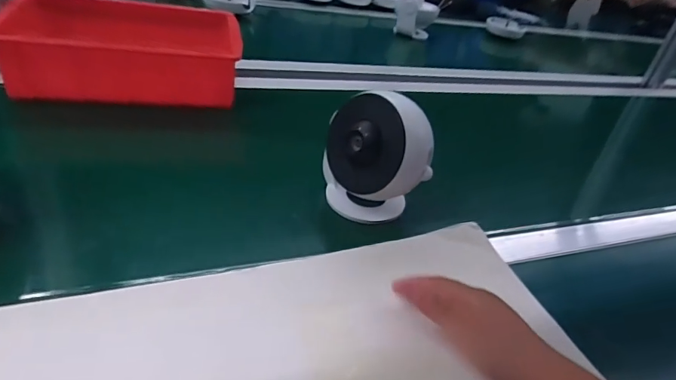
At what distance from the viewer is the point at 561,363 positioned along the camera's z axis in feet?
1.003

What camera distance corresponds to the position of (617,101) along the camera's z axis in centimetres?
119.3

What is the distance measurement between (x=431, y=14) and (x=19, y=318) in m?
1.021

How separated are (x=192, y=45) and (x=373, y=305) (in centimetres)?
45.1

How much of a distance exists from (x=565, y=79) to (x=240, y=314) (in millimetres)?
1019

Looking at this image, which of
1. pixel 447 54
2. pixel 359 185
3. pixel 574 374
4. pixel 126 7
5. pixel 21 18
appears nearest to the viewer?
pixel 574 374

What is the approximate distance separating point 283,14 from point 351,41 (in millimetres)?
195

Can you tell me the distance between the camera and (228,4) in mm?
981

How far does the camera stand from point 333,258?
1.373 ft

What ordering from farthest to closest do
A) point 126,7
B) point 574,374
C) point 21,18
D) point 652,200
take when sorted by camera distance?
point 652,200, point 126,7, point 21,18, point 574,374

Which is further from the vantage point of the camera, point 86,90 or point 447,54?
point 447,54

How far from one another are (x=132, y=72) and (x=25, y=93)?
13.4 cm

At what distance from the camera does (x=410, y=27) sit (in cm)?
107.5

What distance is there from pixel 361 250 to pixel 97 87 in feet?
1.469

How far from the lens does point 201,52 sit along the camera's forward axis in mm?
600

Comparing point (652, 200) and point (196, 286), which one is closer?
point (196, 286)

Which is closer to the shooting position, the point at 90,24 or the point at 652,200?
the point at 90,24

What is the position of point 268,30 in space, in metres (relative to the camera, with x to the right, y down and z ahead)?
(-0.184, -0.429, 1.194)

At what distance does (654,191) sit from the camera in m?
1.095

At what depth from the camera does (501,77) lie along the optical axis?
1104 millimetres

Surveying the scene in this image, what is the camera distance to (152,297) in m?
0.361

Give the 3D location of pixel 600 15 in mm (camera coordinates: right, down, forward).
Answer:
(1370, -909, 2203)

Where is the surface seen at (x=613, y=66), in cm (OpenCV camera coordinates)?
(114.3, -51.0, 174.7)
